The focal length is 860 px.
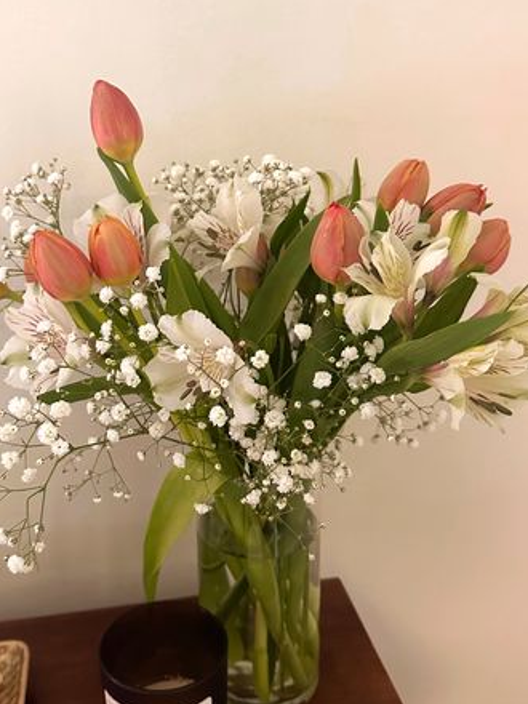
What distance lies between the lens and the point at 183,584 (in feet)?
3.11

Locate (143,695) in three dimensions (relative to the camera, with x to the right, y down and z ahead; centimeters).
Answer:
(-9, 25, 64)

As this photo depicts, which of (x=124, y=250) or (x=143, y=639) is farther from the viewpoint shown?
(x=143, y=639)

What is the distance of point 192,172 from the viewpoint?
2.44ft

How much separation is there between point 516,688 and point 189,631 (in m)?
0.59

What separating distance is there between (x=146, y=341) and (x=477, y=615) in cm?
70

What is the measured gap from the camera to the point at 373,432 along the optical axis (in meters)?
0.91

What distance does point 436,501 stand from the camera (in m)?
0.98

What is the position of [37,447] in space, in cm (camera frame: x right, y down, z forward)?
(-22, 9, 84)

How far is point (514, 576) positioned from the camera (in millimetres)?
1051

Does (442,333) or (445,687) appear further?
(445,687)

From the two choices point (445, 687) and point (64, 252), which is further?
point (445, 687)

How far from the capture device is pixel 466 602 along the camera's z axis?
3.45 ft

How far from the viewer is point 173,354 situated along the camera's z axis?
0.54 metres

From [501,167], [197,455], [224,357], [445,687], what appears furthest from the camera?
[445,687]

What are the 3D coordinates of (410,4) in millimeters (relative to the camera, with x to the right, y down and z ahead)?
(136, -323, 807)

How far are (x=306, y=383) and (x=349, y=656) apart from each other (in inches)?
14.4

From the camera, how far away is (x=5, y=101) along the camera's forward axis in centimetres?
76

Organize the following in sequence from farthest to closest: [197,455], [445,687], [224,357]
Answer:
[445,687]
[197,455]
[224,357]

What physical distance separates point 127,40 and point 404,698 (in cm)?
84

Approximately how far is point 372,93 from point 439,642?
0.66m

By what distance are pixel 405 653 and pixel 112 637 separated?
1.57 ft

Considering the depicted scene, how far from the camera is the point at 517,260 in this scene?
2.97ft
